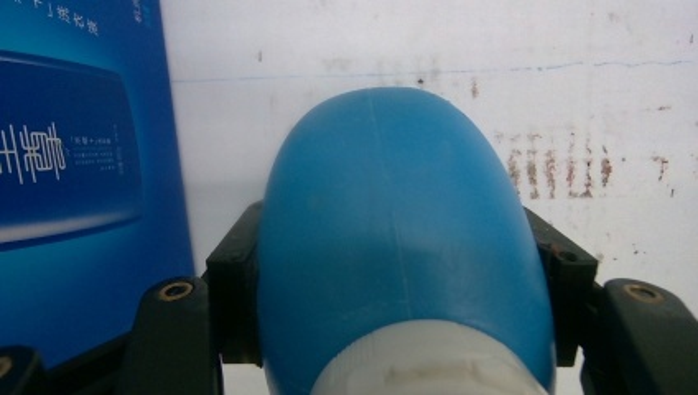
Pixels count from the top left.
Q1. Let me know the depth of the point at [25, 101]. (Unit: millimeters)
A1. 114 mm.

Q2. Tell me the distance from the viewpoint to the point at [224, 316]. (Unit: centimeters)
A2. 7.6 cm.

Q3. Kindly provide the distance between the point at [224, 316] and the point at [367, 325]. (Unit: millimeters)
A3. 33 mm.

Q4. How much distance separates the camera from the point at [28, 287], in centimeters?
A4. 11.4 cm.

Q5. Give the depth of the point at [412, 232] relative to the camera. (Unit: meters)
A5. 0.070 m.

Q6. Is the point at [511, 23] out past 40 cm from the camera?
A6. No.

